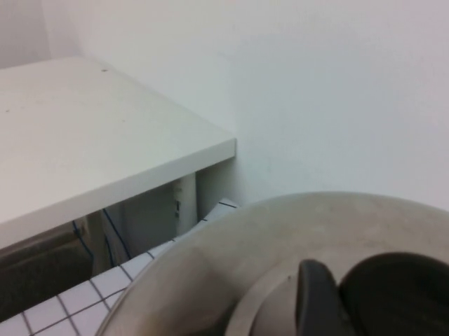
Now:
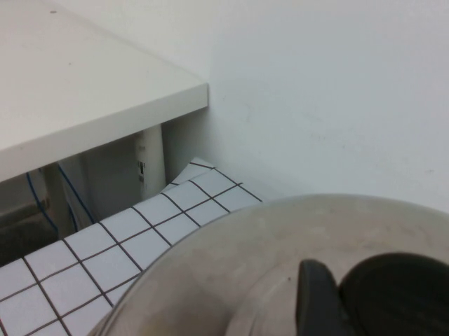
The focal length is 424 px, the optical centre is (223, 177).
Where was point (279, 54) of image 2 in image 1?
[294, 121]
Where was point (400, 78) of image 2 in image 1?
[386, 147]
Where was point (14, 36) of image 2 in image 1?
[74, 93]
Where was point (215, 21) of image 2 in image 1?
[243, 91]
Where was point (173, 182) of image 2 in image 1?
[204, 218]
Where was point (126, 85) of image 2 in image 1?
[169, 140]
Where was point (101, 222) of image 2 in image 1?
[148, 252]
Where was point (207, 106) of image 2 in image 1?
[234, 155]
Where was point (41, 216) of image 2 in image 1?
[77, 242]
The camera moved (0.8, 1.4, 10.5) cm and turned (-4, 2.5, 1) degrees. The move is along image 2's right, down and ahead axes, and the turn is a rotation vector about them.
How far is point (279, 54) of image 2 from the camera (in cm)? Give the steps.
In image 1: (294, 121)
Lens distortion: small
Corrected for the turn = (294, 121) rotated by (4, -2.5, -1) degrees = (275, 90)
Shift in y = 90 - 54 = 36 px
Pixels from centre = 90 - 177 = -87 px
Depth = (focal length * move down - pixels from centre * move ahead) / shift = (424 * 1.4 - (-87) * 10.5) / 36 = (593.6 - (-913.5)) / 36 = 1507.1 / 36 = 41.9 cm
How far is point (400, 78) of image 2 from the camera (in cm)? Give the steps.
In image 1: (386, 147)
Lens distortion: small
Corrected for the turn = (386, 147) rotated by (4, -2.5, -1) degrees = (365, 115)
Shift in y = 115 - 78 = 37 px
Pixels from centre = 115 - 177 = -62 px
Depth = (focal length * move down - pixels from centre * move ahead) / shift = (424 * 1.4 - (-62) * 10.5) / 37 = (593.6 - (-651)) / 37 = 1244.6 / 37 = 33.6 cm
